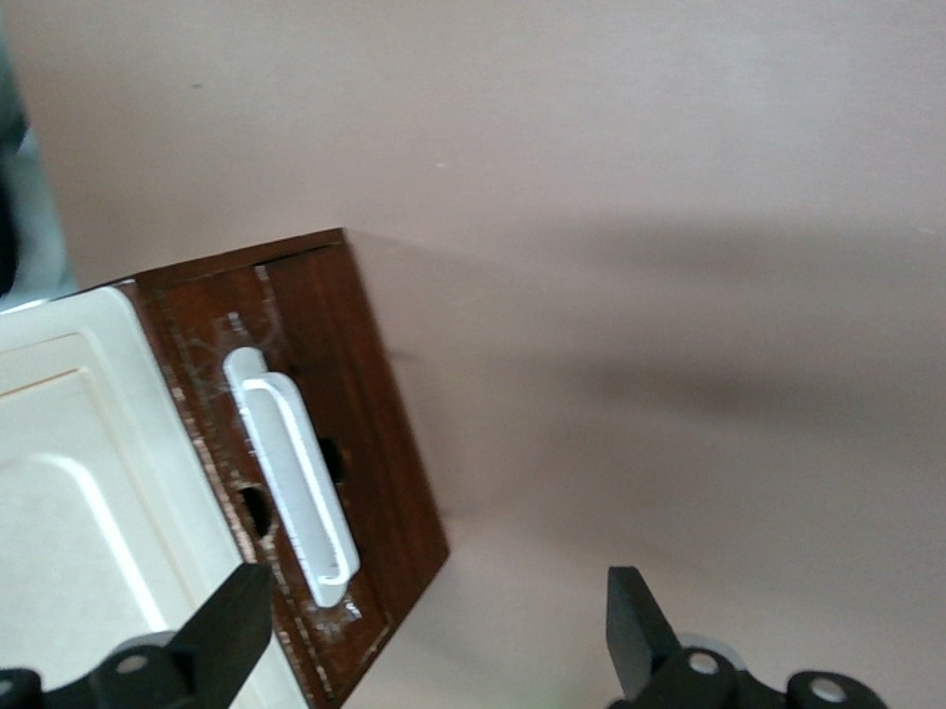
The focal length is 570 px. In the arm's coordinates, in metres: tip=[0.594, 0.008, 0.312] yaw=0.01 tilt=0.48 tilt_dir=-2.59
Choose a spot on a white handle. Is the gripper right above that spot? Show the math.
White handle: pixel (268, 398)
Where the gripper would land: (631, 280)
Gap right in the picture ≈ -0.214 m
Gap up in the picture ≈ -0.066 m
Picture right, in the arm's axes = (cos(yaw), sin(yaw)) = (cos(0.01), sin(0.01)) = (1.000, 0.010)
Picture up, in the arm's axes = (-sin(yaw), cos(yaw)) = (-0.010, 1.000)
Move = gap right × picture right + gap up × picture up = -0.214 × (1.000, 0.010) + (-0.066) × (-0.010, 1.000) = (-0.213, -0.068) m
New position = tip + move = (0.594, 0.008) + (-0.213, -0.068) = (0.381, -0.060) m
Length of the move = √((-0.213)² + (-0.068)²) = 0.224 m
Lined up (within 0.02 m)? 0.224 ≥ 0.02, so no
